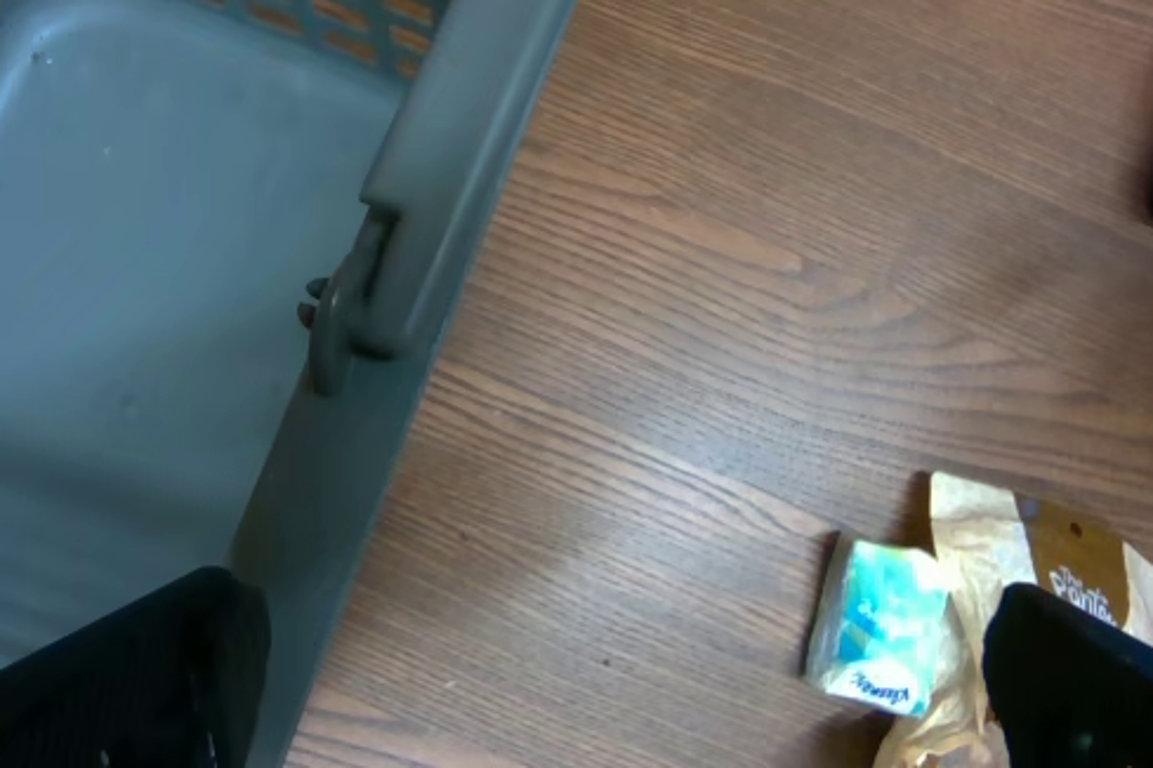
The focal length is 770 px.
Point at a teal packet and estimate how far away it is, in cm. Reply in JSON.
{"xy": [875, 641], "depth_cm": 34.9}
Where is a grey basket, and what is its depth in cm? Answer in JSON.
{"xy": [152, 83], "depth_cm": 34.8}
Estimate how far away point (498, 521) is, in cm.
36.9
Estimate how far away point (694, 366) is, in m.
0.390
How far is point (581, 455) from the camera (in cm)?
37.8
